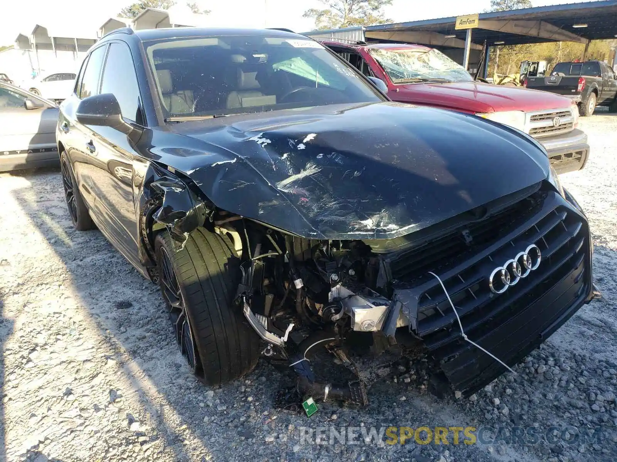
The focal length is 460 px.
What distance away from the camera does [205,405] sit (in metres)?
2.29

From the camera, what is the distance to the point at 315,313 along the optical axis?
81.5 inches

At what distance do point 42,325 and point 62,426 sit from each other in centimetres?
114

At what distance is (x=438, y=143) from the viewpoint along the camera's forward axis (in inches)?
85.2

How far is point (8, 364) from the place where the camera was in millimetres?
2711

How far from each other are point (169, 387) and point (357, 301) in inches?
49.3

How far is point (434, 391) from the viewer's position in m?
1.96

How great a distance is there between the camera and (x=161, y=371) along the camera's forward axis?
2.58 meters

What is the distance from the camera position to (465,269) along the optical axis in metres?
1.87

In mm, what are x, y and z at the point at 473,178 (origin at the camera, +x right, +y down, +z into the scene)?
(704, -224, 1957)

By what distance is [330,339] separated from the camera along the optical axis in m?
2.06

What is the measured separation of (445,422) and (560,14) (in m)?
21.2

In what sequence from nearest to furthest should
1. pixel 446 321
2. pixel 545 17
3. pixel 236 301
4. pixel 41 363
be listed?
pixel 446 321 → pixel 236 301 → pixel 41 363 → pixel 545 17

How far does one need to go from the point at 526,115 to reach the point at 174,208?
4.79m

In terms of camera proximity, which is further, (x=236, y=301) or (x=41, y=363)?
(x=41, y=363)

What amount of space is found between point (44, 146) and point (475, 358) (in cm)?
779

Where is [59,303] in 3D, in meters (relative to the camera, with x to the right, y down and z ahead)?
(-1.86, 0.54, 3.42)

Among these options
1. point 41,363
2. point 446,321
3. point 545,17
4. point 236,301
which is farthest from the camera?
point 545,17

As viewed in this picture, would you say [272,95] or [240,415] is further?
[272,95]

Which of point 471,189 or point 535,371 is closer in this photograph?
point 471,189

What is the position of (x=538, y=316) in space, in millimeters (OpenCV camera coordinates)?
(1040, 387, 2074)

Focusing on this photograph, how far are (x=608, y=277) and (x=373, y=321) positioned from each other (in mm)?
2529

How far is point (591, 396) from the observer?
2.22m
